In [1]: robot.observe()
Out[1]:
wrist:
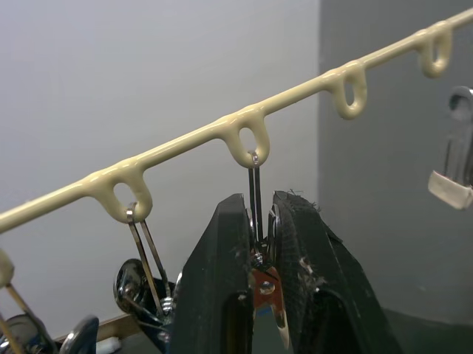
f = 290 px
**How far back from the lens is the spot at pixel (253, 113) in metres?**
The spot at pixel (253, 113) sits about 0.106 meters away.

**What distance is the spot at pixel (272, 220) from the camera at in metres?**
I'd estimate 0.094 meters.

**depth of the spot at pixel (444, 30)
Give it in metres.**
It's roughly 0.120 meters from the lens.

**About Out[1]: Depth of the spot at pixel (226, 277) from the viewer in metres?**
About 0.063 meters from the camera.

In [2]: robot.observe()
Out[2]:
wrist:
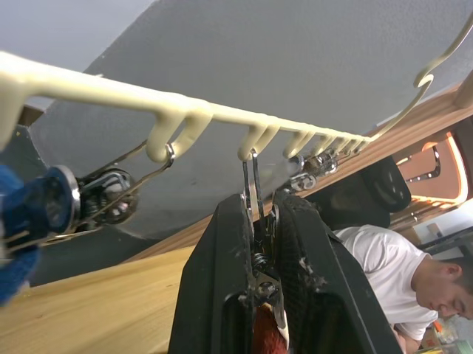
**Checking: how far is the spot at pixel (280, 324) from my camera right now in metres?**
Maybe 0.085 meters.

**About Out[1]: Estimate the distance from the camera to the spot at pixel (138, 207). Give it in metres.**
Its depth is about 0.106 meters.

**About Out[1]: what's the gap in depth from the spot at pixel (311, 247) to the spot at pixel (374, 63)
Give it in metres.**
My estimate is 0.050 meters.

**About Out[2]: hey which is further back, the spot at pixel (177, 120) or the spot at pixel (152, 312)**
The spot at pixel (152, 312) is the farther one.

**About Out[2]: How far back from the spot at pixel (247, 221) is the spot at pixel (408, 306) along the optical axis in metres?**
It's 0.956 meters farther away.

